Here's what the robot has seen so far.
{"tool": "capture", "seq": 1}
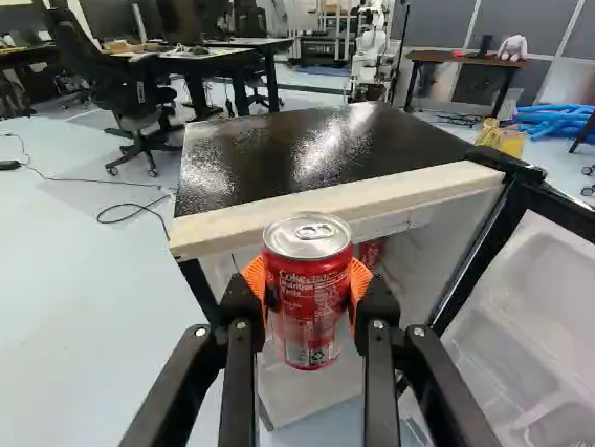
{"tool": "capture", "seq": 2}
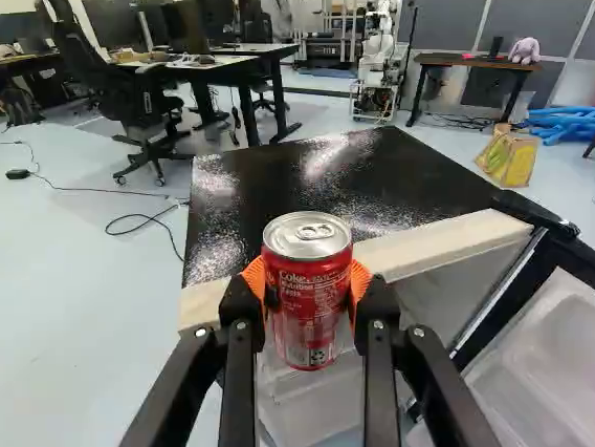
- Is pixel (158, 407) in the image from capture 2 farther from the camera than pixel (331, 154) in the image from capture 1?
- no
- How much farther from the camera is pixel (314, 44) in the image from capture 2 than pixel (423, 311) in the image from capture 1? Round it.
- 4.69 m
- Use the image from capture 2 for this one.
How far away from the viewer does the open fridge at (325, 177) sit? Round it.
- 0.43 m
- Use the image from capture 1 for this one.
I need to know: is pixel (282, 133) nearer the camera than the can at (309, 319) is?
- no
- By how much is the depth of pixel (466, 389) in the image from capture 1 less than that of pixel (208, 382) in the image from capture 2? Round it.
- 0.03 m
